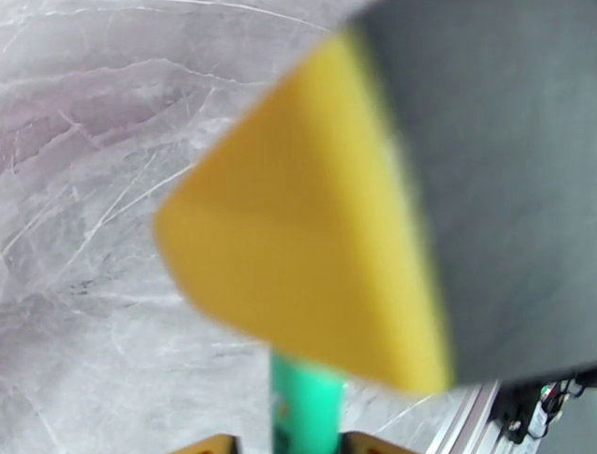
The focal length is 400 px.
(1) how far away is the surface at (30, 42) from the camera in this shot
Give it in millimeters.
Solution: 239 mm.
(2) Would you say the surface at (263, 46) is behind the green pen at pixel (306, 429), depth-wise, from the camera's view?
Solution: Yep.
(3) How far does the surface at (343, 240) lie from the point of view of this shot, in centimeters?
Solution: 3.1 cm.
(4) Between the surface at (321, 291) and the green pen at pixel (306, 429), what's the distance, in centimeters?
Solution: 4.6 cm.
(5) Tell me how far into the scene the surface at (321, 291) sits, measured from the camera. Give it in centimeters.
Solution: 3.5 cm.
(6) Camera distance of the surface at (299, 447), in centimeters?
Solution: 6.9 cm.
